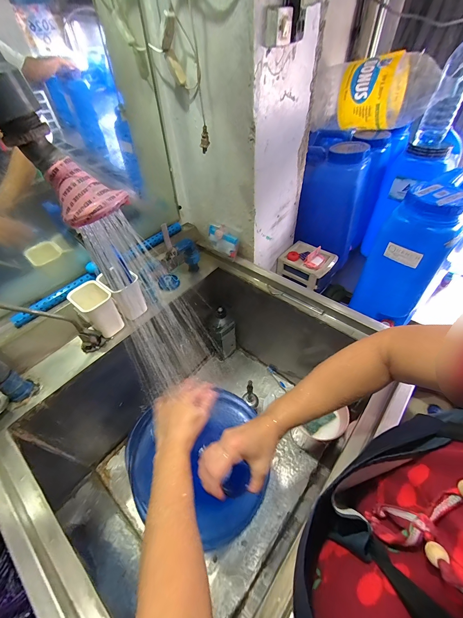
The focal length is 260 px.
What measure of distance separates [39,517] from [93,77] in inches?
95.83

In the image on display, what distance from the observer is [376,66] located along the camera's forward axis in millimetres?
796

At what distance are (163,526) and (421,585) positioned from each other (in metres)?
0.24

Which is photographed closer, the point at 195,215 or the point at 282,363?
the point at 195,215

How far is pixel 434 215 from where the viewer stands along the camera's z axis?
0.56 meters

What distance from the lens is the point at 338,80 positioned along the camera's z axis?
90.7 centimetres

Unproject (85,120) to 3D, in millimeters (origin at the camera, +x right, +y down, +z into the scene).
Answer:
(-905, -1166, 1640)

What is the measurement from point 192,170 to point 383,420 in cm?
72.1

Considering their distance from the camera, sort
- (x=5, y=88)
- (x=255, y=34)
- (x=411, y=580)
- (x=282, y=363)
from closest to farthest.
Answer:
(x=411, y=580) < (x=5, y=88) < (x=255, y=34) < (x=282, y=363)

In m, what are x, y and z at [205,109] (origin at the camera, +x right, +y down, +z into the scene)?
(-0.055, -0.427, 0.566)

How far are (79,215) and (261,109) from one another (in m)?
0.46

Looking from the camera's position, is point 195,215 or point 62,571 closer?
point 62,571

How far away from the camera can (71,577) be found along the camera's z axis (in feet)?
1.21

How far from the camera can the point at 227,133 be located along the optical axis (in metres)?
0.56

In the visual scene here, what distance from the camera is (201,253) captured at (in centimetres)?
82.2

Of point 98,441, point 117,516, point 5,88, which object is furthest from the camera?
point 98,441

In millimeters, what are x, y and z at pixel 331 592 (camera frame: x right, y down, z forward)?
(77, 219, 204)

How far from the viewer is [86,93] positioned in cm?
153.5

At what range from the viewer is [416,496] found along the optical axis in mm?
215

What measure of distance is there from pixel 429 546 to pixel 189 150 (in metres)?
0.78

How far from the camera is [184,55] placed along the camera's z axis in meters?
0.53

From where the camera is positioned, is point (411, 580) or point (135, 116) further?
point (135, 116)

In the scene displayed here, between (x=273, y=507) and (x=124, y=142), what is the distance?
138.8 centimetres
